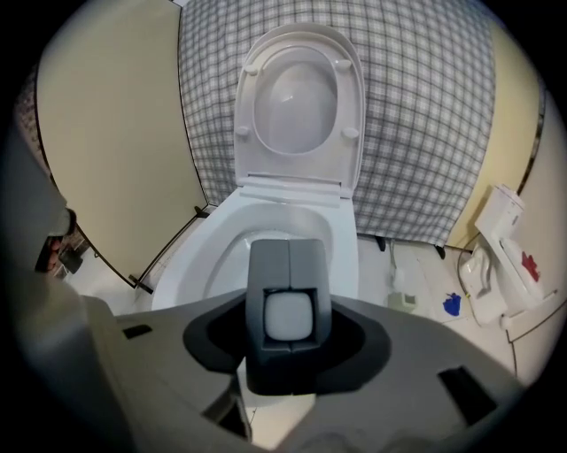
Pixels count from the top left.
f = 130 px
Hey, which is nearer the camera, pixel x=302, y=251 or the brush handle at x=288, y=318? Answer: It's the brush handle at x=288, y=318.
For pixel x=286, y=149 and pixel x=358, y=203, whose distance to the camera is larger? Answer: pixel x=358, y=203
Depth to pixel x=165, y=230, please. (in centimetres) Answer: The depth is 74.7 cm.
